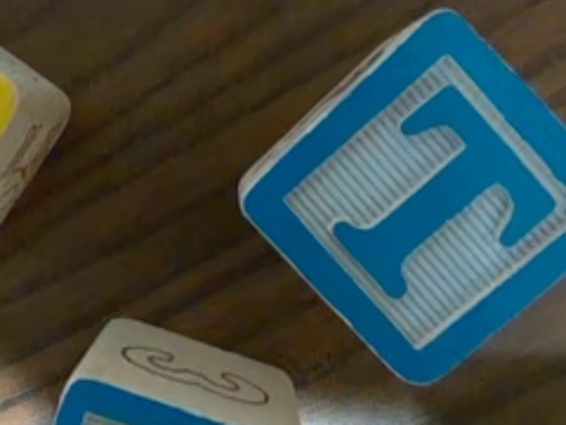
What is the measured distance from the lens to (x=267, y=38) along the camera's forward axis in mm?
114

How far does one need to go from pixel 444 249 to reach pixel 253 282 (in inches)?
1.48

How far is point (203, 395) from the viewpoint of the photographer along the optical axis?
0.305 ft

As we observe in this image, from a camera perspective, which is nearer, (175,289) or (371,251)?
(371,251)

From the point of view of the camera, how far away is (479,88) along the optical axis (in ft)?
0.28

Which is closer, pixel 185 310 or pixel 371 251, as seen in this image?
pixel 371 251

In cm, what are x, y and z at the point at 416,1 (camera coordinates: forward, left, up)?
(11.5, -1.8, 2.9)

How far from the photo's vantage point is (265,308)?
0.384 ft

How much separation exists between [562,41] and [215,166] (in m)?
0.05

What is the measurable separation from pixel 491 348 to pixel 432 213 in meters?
0.04

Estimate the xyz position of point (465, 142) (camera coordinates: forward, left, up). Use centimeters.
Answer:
(8.6, -1.9, 0.7)

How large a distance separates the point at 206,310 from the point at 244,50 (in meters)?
0.04

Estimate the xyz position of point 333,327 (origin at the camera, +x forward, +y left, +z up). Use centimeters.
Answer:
(11.8, -0.7, -1.7)

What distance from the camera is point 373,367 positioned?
0.12 metres

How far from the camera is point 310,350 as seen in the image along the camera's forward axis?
11.8 cm

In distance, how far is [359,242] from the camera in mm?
86

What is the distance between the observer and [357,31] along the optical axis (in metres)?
0.12

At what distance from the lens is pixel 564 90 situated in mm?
117

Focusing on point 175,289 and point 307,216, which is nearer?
point 307,216

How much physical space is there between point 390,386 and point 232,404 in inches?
1.33

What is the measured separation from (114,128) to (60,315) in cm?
3.0
